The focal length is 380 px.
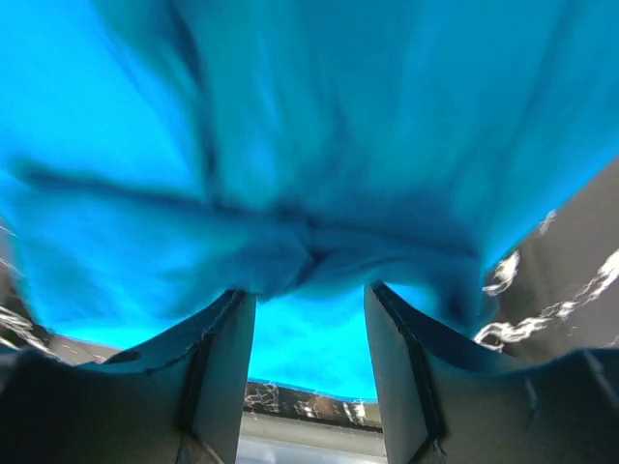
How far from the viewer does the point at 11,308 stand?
269 millimetres

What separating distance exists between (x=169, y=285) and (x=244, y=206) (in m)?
0.060

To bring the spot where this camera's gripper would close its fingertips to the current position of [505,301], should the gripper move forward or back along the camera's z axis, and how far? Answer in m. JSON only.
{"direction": "forward", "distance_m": 0.028}

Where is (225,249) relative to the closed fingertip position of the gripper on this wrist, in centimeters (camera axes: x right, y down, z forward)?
(-3.3, -1.4, 0.3)

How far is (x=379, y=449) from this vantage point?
44.7 cm

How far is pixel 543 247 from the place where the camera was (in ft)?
0.479

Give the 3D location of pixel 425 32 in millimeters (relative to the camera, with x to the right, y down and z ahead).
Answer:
(26, -48, 89)

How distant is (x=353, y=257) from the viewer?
0.144 metres

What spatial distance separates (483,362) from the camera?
0.067 m

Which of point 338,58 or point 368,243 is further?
point 368,243

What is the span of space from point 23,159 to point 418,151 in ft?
0.457

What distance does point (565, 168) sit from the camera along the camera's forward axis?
11.2 cm

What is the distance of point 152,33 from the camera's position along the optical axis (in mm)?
97

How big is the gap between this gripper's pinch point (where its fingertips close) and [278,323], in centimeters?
4.8

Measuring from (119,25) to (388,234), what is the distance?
0.104 metres

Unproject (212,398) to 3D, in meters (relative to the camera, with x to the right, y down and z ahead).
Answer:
(-0.023, 0.037, 0.086)

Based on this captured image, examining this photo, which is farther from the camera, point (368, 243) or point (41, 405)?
point (368, 243)

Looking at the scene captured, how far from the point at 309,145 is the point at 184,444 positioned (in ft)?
0.281

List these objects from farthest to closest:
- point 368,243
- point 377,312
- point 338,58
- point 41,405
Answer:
point 368,243 > point 377,312 > point 338,58 > point 41,405

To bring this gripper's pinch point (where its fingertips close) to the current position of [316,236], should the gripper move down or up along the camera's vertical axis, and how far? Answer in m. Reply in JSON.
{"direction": "up", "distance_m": 0.019}

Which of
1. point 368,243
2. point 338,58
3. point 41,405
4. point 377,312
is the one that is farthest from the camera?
point 368,243

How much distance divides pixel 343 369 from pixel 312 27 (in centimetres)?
17.8

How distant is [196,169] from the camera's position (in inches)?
5.16

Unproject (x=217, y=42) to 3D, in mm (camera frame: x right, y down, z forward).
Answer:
(-25, -50, 98)

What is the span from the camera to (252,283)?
15.7cm

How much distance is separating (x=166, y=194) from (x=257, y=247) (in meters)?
0.040

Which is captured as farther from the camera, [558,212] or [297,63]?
[558,212]
